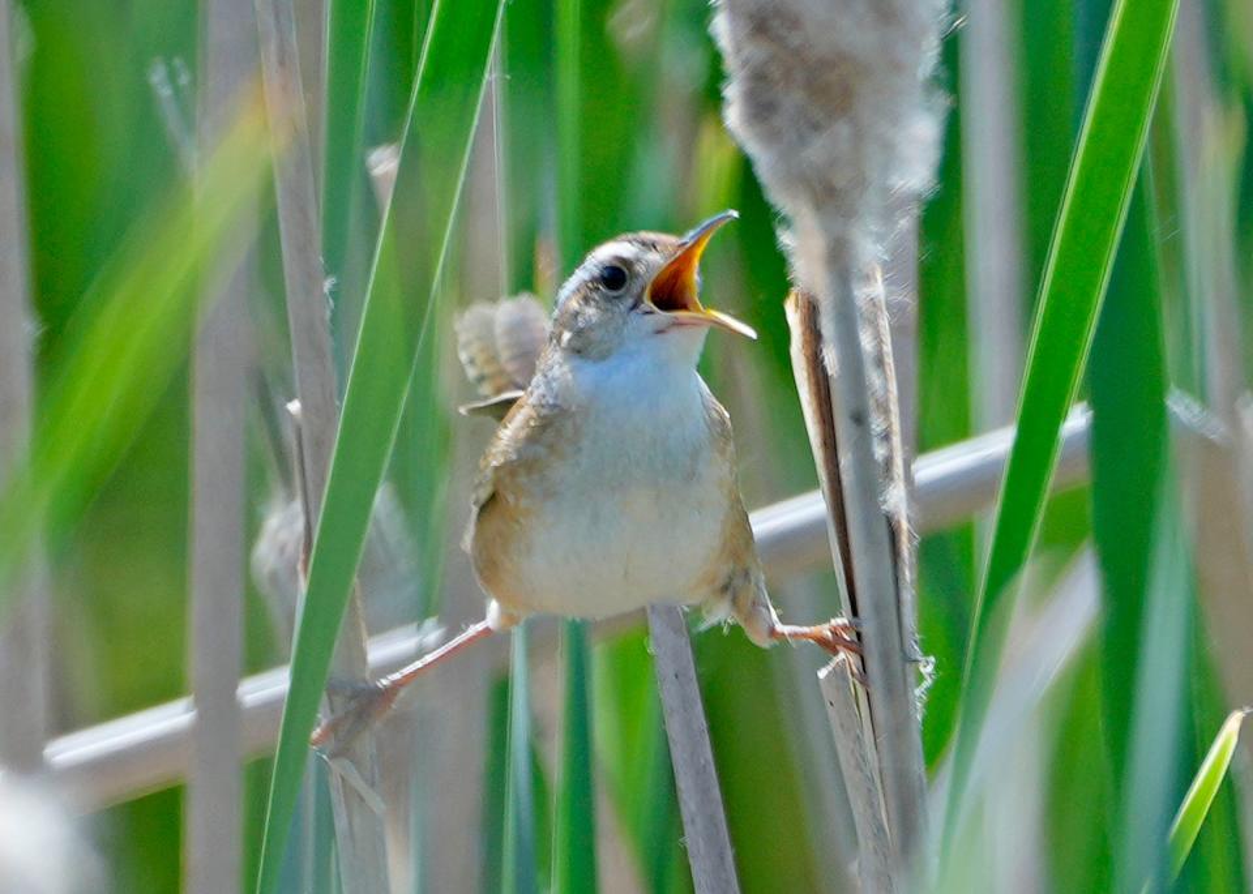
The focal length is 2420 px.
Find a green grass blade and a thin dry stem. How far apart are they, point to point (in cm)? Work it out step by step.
Green grass blade: pixel (1125, 458), depth: about 33.7 cm
Thin dry stem: pixel (781, 556), depth: about 45.8 cm
Difference in the image plane: about 4.5 cm
Depth difference = 45.8 - 33.7 = 12.1 cm
Distance = sqrt(difference in the image plane^2 + depth difference^2) = sqrt(4.5^2 + 12.1^2) = 12.9 cm
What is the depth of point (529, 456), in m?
0.437
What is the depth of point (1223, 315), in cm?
41.1
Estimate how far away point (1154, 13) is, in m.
0.310
